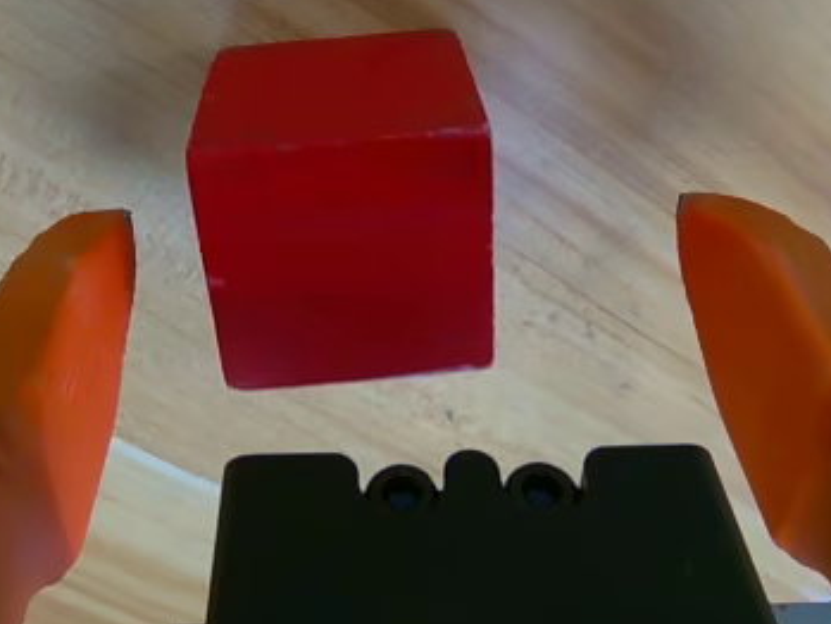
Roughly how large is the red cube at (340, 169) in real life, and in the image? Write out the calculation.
Real size ≈ 5.4 cm
Edges: (330, 40), (358, 379)
Size in pixels = √((358 - 330)² + (379 - 40)²) = 340 px
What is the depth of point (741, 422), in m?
0.120
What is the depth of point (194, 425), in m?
0.194
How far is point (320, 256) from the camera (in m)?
0.127
